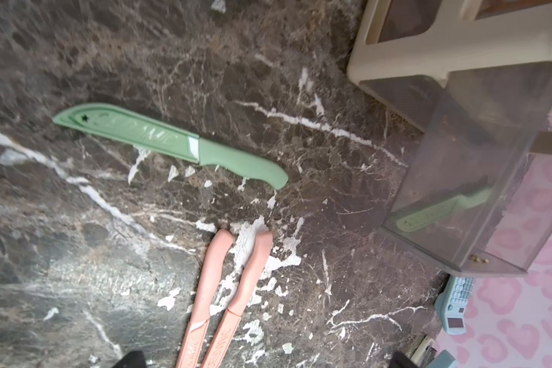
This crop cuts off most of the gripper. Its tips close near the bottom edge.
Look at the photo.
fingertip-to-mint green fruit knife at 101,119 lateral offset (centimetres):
left 10
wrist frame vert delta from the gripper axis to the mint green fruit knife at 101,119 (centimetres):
up 7
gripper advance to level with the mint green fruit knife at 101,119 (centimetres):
10
